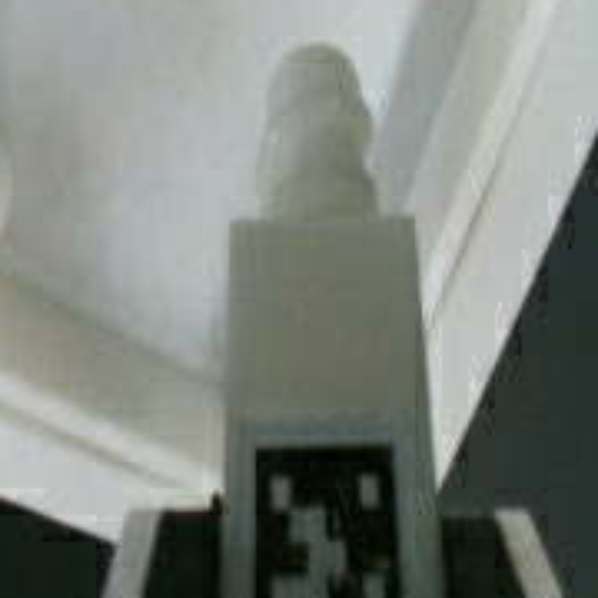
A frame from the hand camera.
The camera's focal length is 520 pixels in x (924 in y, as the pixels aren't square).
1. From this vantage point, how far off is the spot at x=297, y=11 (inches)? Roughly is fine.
The depth is 6 inches.
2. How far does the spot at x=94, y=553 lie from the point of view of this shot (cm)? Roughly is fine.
Approximately 22 centimetres.
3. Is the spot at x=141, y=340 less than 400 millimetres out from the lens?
yes
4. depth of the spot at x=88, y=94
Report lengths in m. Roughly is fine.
0.16 metres.
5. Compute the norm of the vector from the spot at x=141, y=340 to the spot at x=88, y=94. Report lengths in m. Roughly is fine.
0.05 metres
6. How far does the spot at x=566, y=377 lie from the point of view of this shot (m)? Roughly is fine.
That's 0.20 metres.
